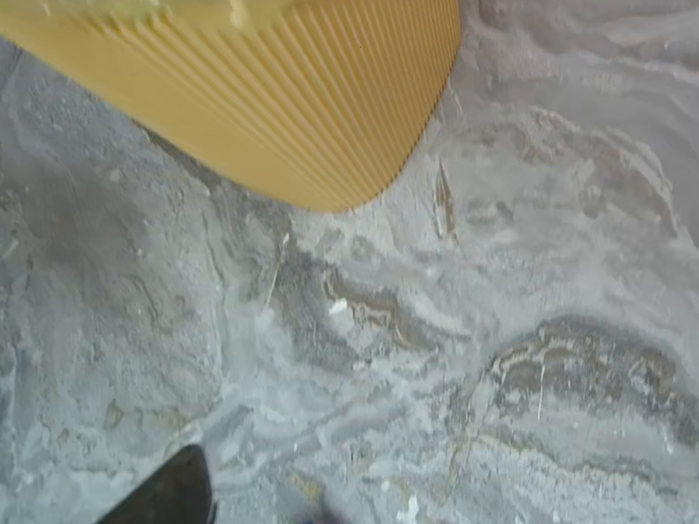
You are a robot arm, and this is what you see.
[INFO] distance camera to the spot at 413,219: 34.3cm
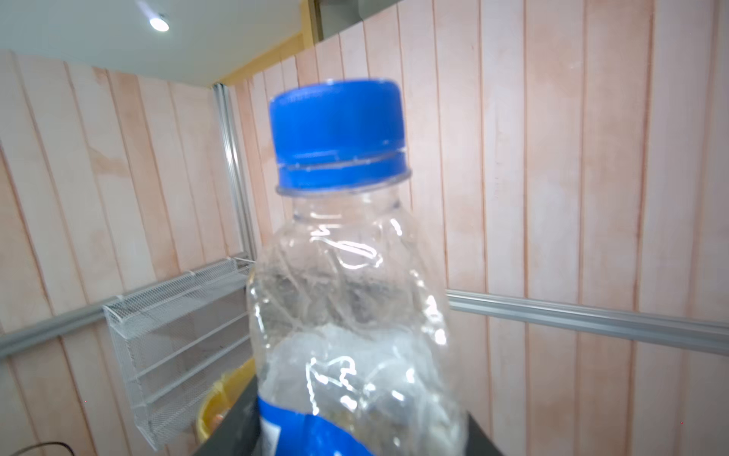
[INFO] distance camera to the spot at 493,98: 44.6cm
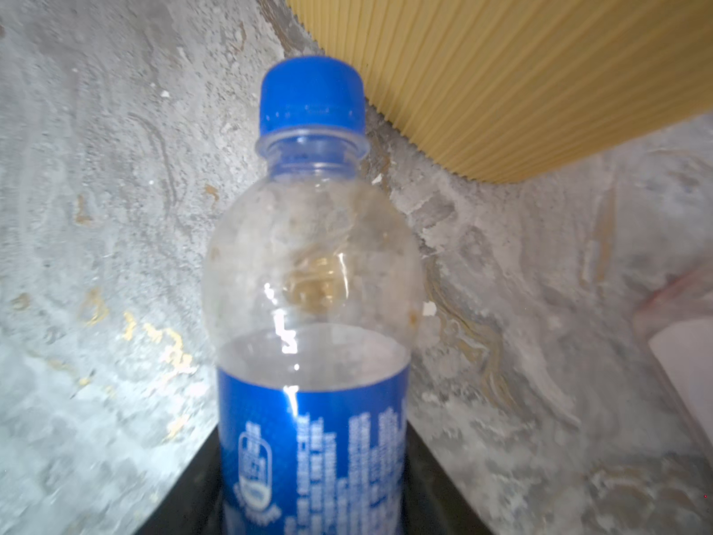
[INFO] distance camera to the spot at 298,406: 6.0cm
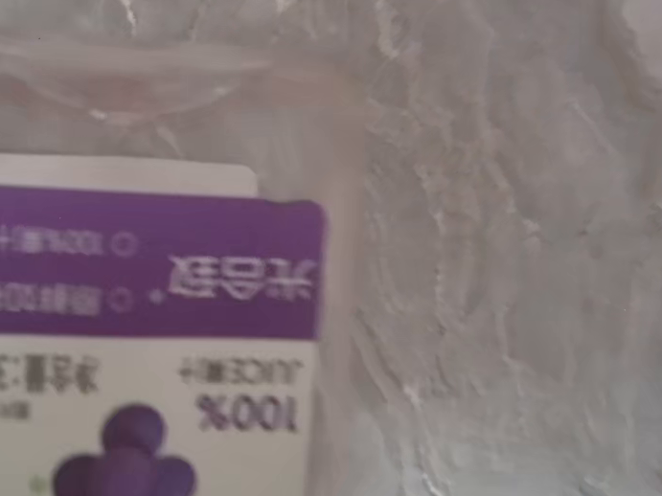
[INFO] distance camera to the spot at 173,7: 11.4cm
